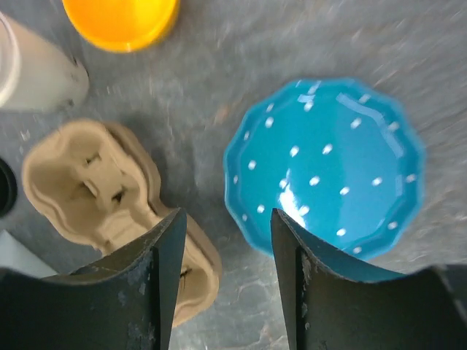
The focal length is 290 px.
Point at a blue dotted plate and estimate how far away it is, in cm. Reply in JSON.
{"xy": [328, 152], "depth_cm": 29.5}
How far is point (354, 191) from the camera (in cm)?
29.6
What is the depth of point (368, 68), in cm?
29.0
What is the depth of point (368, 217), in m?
0.30
